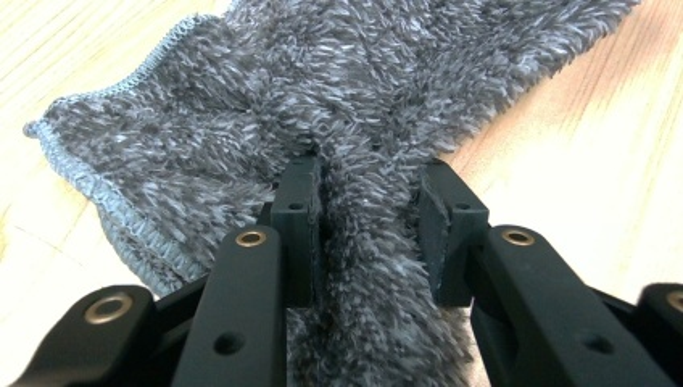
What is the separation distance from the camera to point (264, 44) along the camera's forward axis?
12.5cm

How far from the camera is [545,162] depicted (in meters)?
0.116

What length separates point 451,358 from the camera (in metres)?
0.081

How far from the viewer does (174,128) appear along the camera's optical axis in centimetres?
11.1

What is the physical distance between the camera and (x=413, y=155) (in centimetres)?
10.2

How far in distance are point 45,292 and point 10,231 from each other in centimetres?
2.6

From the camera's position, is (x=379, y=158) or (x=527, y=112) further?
(x=527, y=112)

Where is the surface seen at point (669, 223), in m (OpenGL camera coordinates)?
(0.101, -0.009, -0.108)

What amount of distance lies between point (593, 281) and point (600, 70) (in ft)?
0.265

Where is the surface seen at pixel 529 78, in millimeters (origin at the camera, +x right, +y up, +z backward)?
(56, 35, -104)

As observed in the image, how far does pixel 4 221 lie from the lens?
0.113 metres

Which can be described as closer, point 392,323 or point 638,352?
point 638,352

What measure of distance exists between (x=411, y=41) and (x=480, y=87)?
0.034m

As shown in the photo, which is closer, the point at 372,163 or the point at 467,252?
the point at 467,252

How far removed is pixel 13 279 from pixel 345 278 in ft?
0.337

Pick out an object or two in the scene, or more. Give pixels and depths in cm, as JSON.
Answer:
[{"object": "grey cloth", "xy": [347, 104], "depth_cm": 11.2}]

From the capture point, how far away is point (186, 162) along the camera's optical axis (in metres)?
0.106

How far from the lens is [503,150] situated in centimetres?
11.8
